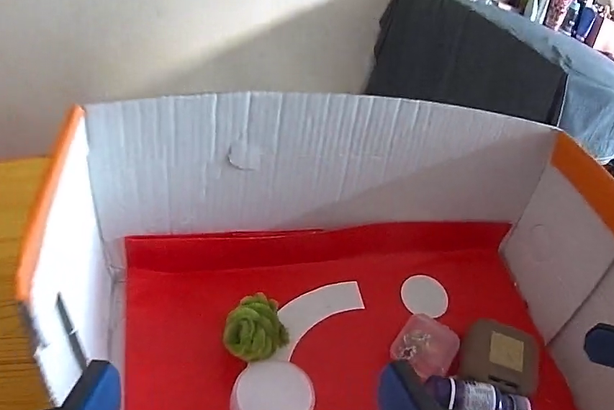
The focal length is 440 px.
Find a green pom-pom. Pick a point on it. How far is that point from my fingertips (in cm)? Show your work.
Where the fingertips would meet: at (246, 364), depth ≈ 13.1 cm
Green pom-pom: at (254, 328), depth ≈ 21.5 cm
Forward = object depth - fingertip depth = 21.5 - 13.1 = 8.4 cm
Right of the fingertips ≈ 0.4 cm
Down from the fingertips ≈ 0.4 cm
Straight-line distance = sqrt(forward^2 + right^2 + down^2) = sqrt(8.4^2 + 0.4^2 + 0.4^2) = 8.4 cm
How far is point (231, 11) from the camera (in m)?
1.22
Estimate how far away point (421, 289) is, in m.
0.27
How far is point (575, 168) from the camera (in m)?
0.21
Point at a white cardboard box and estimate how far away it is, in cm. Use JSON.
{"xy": [319, 141], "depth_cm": 22.9}
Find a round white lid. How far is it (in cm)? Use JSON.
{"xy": [273, 393], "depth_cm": 20.2}
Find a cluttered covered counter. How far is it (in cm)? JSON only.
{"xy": [571, 62], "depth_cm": 71.8}
